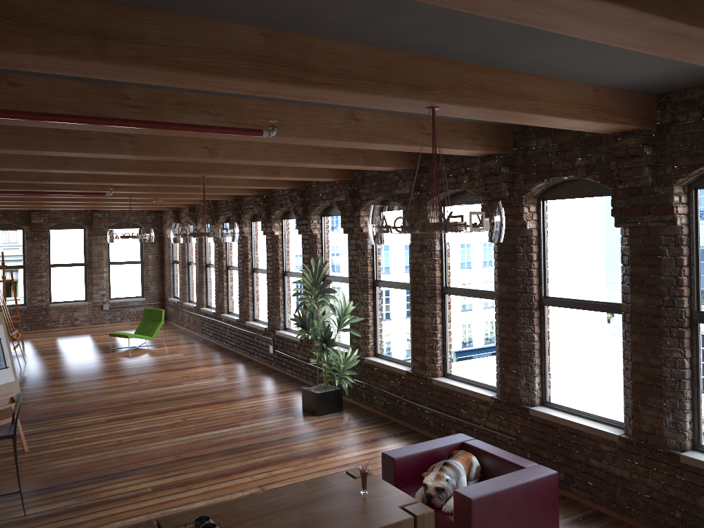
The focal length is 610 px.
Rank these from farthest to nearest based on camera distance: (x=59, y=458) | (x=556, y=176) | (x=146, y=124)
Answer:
(x=59, y=458)
(x=556, y=176)
(x=146, y=124)

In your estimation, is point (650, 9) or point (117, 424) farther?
point (117, 424)

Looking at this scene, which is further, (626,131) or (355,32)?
(626,131)

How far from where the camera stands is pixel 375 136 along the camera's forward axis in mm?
5054

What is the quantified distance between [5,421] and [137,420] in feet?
5.39

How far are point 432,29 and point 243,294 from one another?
32.0 ft

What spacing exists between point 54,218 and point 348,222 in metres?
10.8

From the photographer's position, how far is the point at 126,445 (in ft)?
23.0

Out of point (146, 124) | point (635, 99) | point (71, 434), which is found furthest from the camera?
point (71, 434)

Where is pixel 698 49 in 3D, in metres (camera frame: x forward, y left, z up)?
(2.56, -1.46, 0.78)

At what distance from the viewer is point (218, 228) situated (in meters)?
7.11

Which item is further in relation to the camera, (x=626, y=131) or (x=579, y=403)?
(x=579, y=403)

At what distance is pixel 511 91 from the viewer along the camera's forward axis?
3.83 metres

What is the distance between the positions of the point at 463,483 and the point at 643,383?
5.38 ft

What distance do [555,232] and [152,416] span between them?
5.69 m

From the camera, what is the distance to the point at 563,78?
407cm

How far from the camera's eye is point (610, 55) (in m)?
3.55

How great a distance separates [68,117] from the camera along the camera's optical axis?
3294 mm

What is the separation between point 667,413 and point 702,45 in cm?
318

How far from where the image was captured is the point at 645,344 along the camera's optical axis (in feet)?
15.7

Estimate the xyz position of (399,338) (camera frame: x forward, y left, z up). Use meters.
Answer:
(7.92, -0.61, -1.34)

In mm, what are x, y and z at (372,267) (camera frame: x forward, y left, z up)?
(8390, -289, -430)

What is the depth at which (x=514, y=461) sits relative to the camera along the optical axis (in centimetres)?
470
